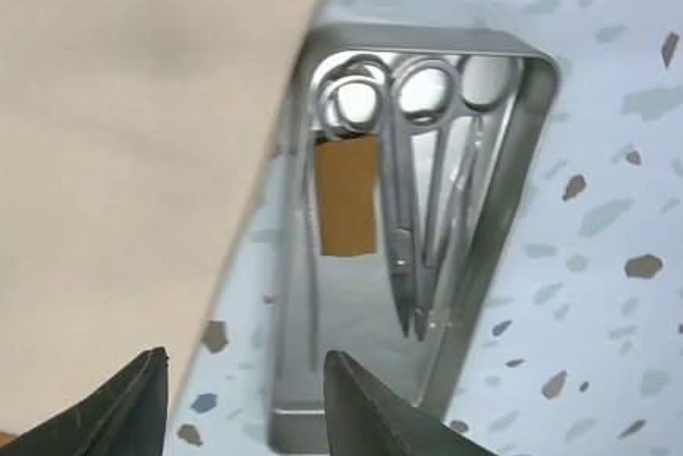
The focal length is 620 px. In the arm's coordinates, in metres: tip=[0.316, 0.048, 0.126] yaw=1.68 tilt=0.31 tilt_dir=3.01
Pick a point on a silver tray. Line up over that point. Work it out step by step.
Silver tray: at (507, 218)
Where the gripper would land: (225, 176)
Error right in the picture ≈ 0.113 m
Error up in the picture ≈ -0.017 m
Picture right, in the arm's axes = (cos(yaw), sin(yaw)) = (cos(1.68), sin(1.68)) = (-0.109, 0.994)
Picture up, in the arm's axes = (-sin(yaw), cos(yaw)) = (-0.994, -0.109)
Move = error right * picture right + error up * picture up = 0.113 * (-0.109, 0.994) + (-0.017) * (-0.994, -0.109) = (0.005, 0.114) m
Target = tip + move = (0.316, 0.048) + (0.005, 0.114) = (0.321, 0.162) m
Distance to move = sqrt(0.005^2 + 0.114^2) = 0.114 m
Lined up before the move (within 0.02 m)? 0.114 >= 0.02, so no
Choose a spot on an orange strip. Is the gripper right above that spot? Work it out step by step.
Orange strip: at (347, 193)
Where the gripper would land: (225, 176)
Error right in the picture ≈ 0.049 m
Error up in the picture ≈ -0.010 m
Picture right, in the arm's axes = (cos(yaw), sin(yaw)) = (cos(1.68), sin(1.68)) = (-0.109, 0.994)
Picture up, in the arm's axes = (-sin(yaw), cos(yaw)) = (-0.994, -0.109)
Move = error right * picture right + error up * picture up = 0.049 * (-0.109, 0.994) + (-0.010) * (-0.994, -0.109) = (0.005, 0.050) m
Target = tip + move = (0.316, 0.048) + (0.005, 0.050) = (0.321, 0.098) m
Distance to move = sqrt(0.005^2 + 0.050^2) = 0.050 m
Lined up (within 0.02 m)? 0.050 >= 0.02, so no
